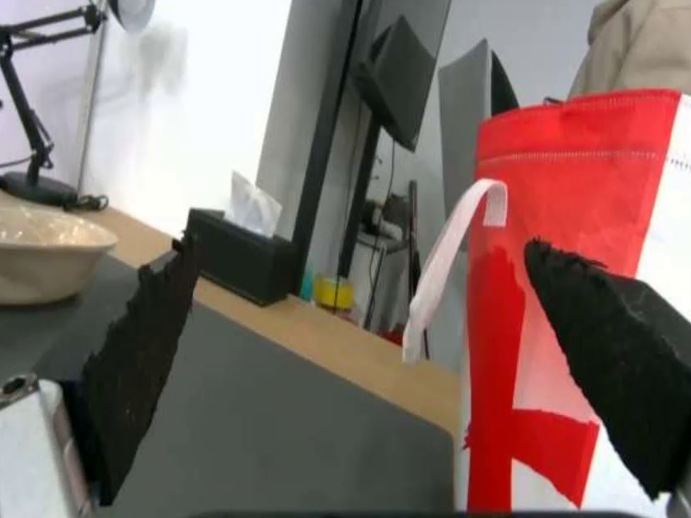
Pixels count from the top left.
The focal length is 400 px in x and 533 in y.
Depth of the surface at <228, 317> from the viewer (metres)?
0.673 metres
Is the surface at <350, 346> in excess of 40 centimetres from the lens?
yes
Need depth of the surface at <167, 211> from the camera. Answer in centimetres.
103.1 centimetres
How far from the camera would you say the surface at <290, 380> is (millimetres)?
564 millimetres
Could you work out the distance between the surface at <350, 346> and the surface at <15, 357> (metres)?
0.502 metres
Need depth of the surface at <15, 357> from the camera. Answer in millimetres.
416 millimetres
